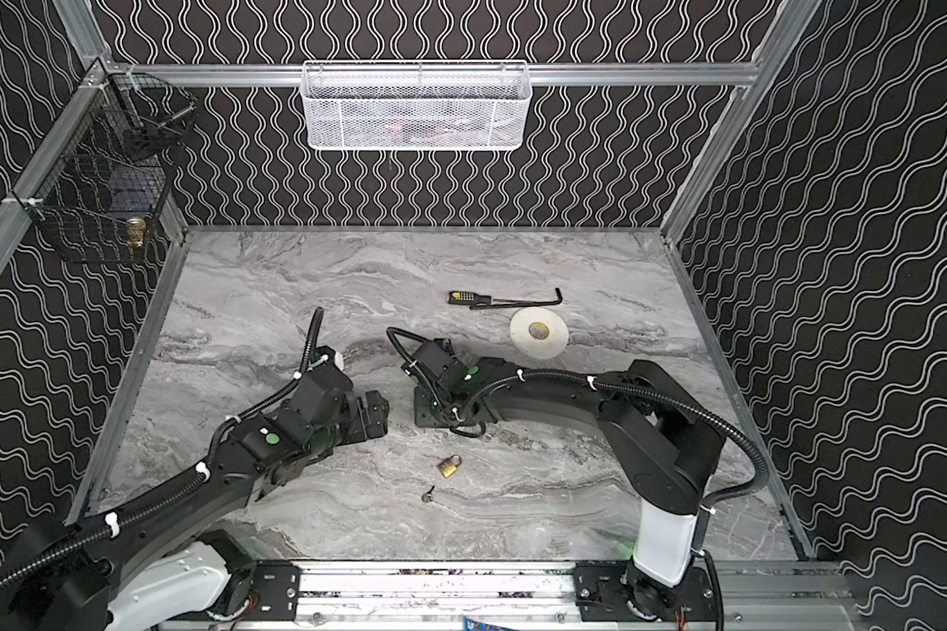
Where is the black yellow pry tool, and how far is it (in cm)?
(472, 300), 106.9 cm
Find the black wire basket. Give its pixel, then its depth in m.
(100, 189), 0.956 m
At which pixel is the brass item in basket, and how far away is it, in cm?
(136, 226), 82.0 cm
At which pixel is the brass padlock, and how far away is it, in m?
(448, 467), 0.866 m
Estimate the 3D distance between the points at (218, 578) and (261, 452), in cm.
17.5
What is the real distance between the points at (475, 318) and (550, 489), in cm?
35.3
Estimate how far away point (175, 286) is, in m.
1.129
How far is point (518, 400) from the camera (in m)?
0.608
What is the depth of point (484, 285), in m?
1.135
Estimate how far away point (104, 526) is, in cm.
44.4
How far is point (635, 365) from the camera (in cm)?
53.9
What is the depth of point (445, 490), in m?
0.854
